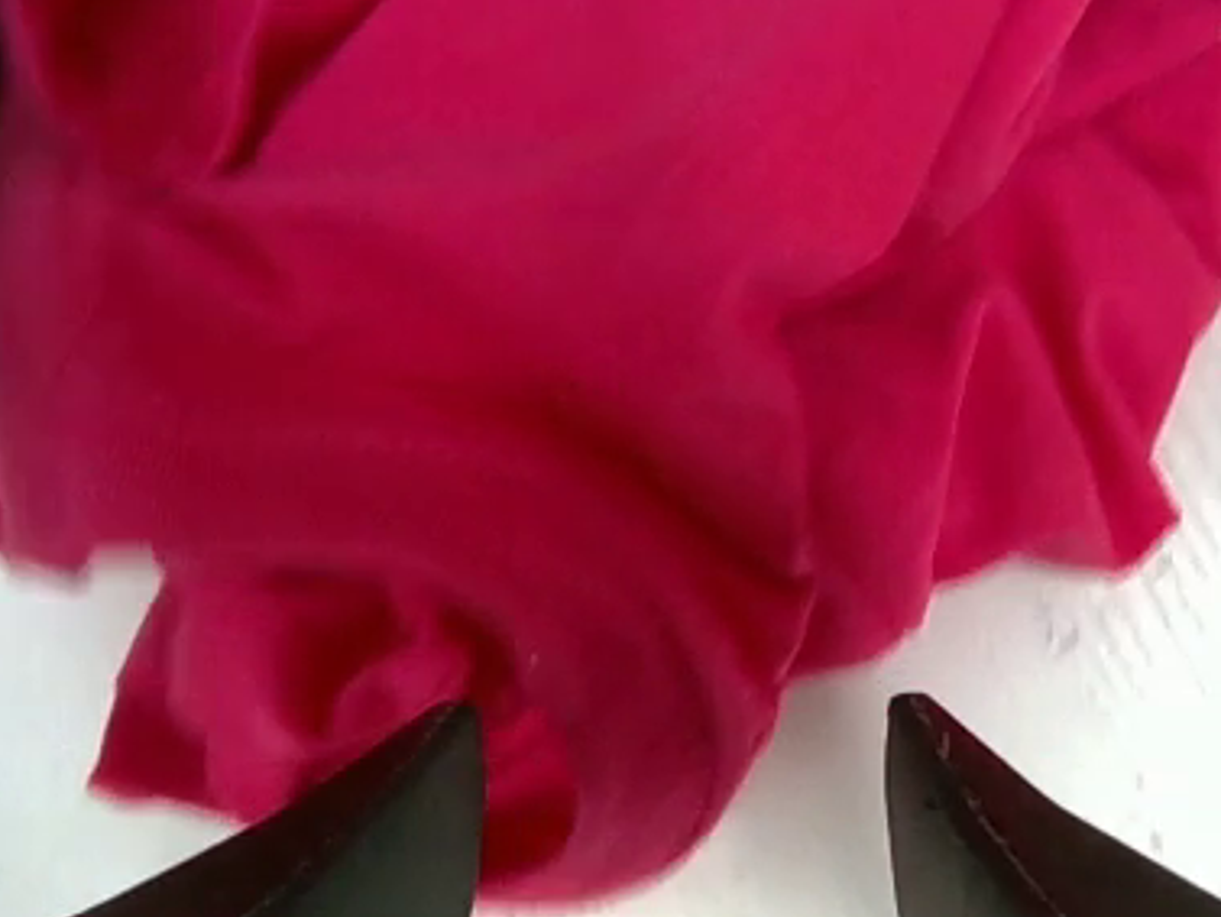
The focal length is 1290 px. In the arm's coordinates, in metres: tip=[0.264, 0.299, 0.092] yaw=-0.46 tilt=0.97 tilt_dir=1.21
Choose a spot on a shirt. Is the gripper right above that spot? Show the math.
Shirt: pixel (594, 260)
Where the gripper would land: (732, 715)
Gap right in the picture: about -0.014 m
Gap up in the picture: about 0.060 m
Picture right, in the arm's axes = (cos(yaw), sin(yaw)) = (cos(-0.46), sin(-0.46)) = (0.896, -0.444)
Picture up, in the arm's axes = (-sin(yaw), cos(yaw)) = (0.444, 0.896)
Move = gap right * picture right + gap up * picture up = -0.014 * (0.896, -0.444) + 0.060 * (0.444, 0.896) = (0.014, 0.060) m
Target = tip + move = (0.264, 0.299) + (0.014, 0.060) = (0.278, 0.359) m
Length of the move = sqrt(0.014^2 + 0.060^2) = 0.062 m
Lined up (within 0.02 m)? 0.062 >= 0.02, so no
